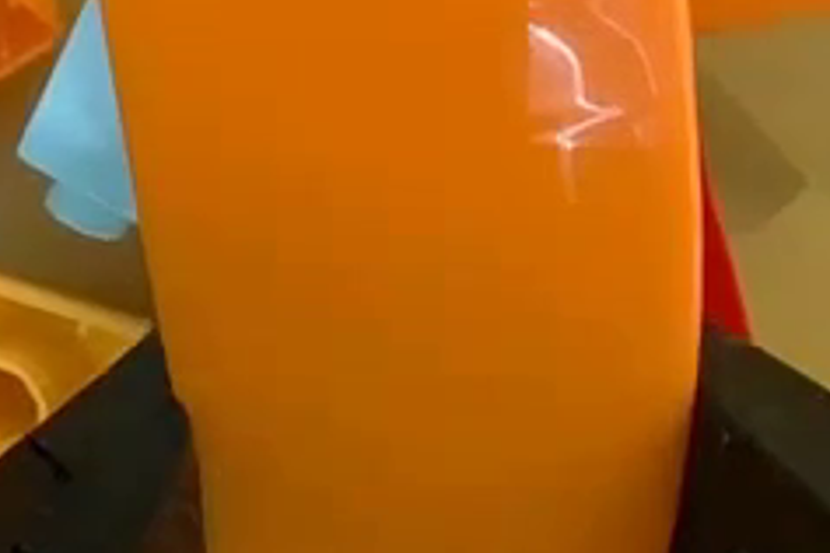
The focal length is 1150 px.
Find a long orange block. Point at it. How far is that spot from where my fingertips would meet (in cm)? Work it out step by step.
Where the fingertips would meet: at (440, 358), depth ≈ 10.9 cm
Long orange block: at (386, 61), depth ≈ 7.2 cm
Forward = object depth - fingertip depth = 7.2 - 10.9 = -3.7 cm
Right of the fingertips ≈ -0.7 cm
Down from the fingertips ≈ -2.5 cm
Distance = sqrt(forward^2 + right^2 + down^2) = sqrt((-3.7)^2 + (-0.7)^2 + (-2.5)^2) = 4.5 cm
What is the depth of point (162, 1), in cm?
7.2
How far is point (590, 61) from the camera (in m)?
0.072
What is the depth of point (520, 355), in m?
0.078
